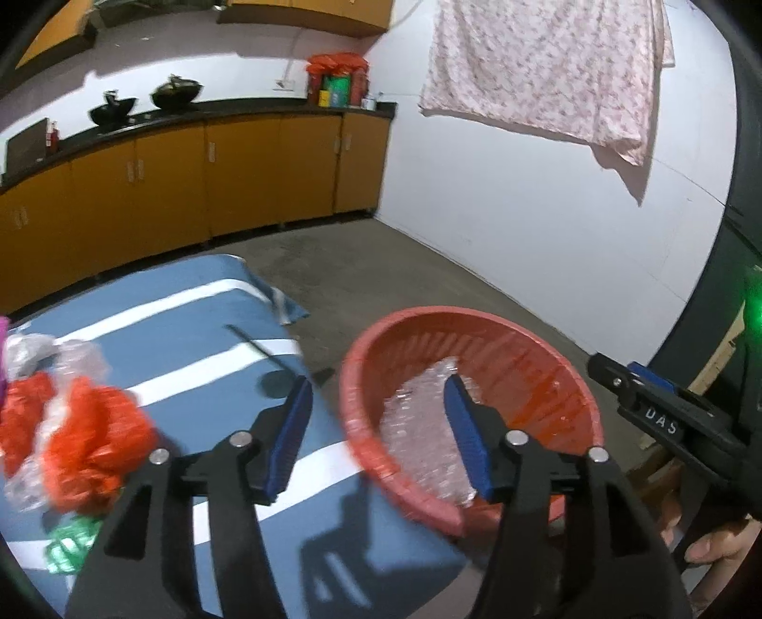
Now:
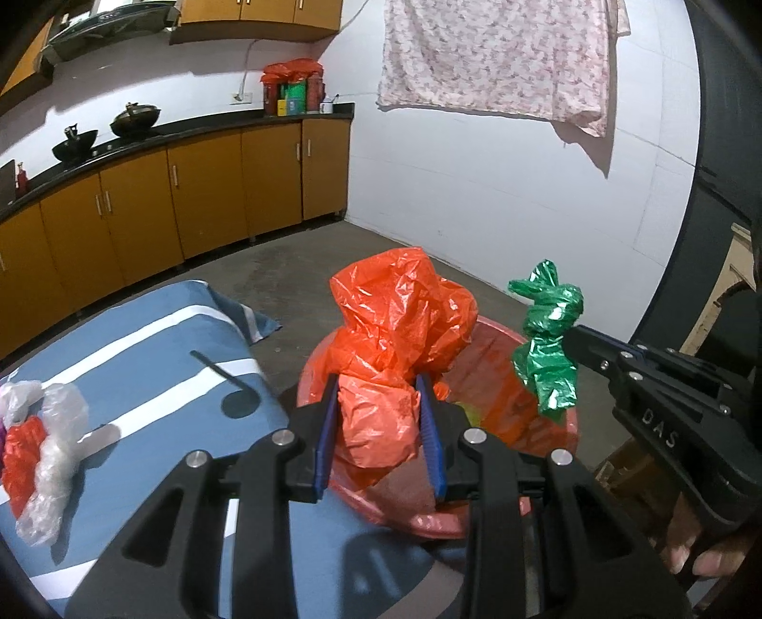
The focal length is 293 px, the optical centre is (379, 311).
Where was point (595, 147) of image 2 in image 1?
[631, 175]
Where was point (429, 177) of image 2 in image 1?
[464, 185]
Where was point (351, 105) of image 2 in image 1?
[394, 105]
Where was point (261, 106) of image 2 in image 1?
[303, 95]
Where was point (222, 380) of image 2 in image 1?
[260, 357]
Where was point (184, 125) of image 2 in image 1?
[224, 104]
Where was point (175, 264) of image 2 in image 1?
[200, 240]
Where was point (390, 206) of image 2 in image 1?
[422, 209]
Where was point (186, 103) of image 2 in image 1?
[228, 83]
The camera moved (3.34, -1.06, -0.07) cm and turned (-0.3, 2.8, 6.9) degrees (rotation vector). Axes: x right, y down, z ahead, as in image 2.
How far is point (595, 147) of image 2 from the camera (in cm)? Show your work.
In image 1: (631, 175)
Lens distortion: too large to triangulate
Estimated depth ≈ 77.5 cm
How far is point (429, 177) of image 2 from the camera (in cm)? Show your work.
In image 1: (464, 185)
Lens distortion: too large to triangulate
Estimated depth ≈ 142.4 cm
